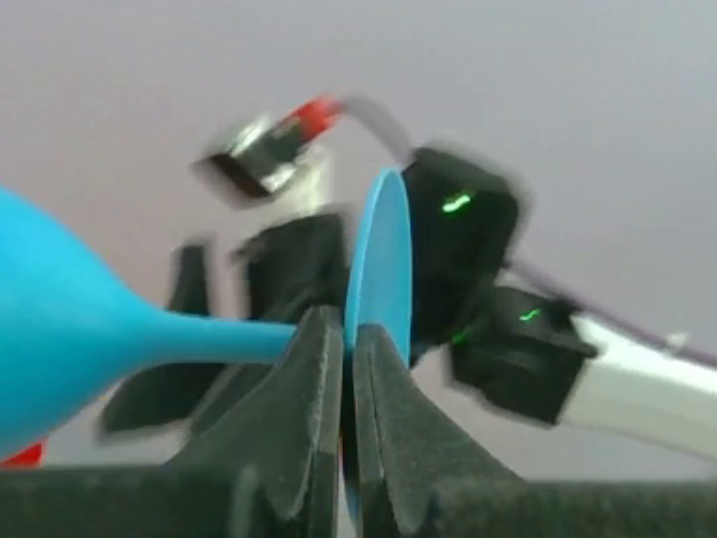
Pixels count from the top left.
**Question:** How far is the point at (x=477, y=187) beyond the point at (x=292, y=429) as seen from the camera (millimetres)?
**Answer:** 352 millimetres

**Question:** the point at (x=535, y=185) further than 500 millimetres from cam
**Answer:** yes

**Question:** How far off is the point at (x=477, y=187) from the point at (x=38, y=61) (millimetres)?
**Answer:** 488 millimetres

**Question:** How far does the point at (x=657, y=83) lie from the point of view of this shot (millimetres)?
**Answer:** 740 millimetres

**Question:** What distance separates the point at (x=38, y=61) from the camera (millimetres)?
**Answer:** 736 millimetres

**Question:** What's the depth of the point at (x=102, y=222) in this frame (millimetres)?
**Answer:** 806 millimetres

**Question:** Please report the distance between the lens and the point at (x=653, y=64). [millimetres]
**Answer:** 733 millimetres

